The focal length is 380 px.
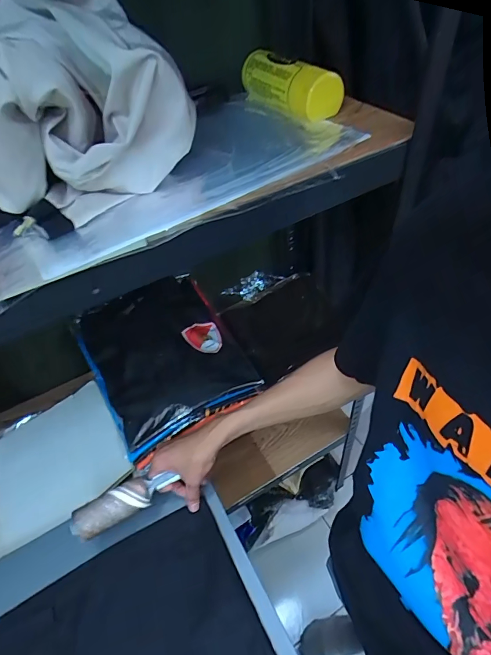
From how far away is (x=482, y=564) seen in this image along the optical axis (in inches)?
11.80

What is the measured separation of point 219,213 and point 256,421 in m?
0.303

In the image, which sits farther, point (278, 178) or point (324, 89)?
point (324, 89)

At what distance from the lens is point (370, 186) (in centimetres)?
48.1

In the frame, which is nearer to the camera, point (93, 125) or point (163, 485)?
point (93, 125)

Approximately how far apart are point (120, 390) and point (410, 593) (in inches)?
20.69

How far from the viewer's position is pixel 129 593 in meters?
0.521

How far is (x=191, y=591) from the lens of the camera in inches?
20.21

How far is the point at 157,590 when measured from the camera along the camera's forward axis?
0.519m

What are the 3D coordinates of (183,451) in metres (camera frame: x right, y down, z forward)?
(-0.094, 0.186, 0.568)

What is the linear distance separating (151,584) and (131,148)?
55.6cm

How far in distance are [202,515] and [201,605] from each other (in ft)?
0.379

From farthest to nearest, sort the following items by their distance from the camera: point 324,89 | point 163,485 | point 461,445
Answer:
1. point 163,485
2. point 324,89
3. point 461,445

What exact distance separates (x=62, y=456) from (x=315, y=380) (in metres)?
0.522

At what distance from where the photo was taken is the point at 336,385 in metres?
0.534

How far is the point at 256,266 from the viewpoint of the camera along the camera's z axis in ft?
3.166

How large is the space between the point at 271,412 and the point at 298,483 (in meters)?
0.979

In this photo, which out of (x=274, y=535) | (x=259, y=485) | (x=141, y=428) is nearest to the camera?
(x=141, y=428)

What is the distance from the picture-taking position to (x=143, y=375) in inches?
27.71

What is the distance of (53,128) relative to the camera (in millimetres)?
351

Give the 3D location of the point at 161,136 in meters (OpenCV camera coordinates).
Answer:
(-0.088, -0.200, 0.395)

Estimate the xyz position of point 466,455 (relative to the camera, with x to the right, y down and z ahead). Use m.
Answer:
(0.160, 0.093, 0.274)

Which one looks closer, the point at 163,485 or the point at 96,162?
the point at 96,162
